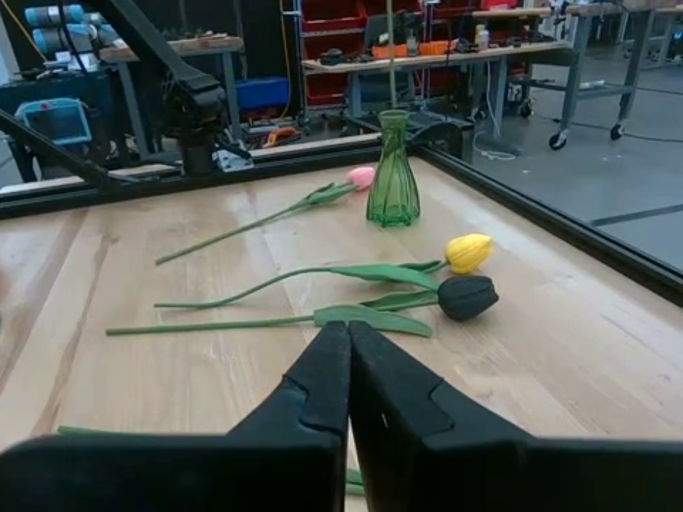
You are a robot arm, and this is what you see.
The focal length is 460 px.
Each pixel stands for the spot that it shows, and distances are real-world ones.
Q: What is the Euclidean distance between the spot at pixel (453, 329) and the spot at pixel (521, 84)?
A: around 413 cm
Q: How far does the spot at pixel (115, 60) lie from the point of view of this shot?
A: around 237 cm
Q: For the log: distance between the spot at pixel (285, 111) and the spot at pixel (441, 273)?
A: around 405 cm
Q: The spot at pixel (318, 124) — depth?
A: around 382 cm
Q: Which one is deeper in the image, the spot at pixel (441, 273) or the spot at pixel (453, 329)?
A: the spot at pixel (441, 273)
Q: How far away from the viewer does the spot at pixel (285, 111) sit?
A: around 422 cm
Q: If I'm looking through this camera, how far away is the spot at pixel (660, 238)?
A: around 226 cm
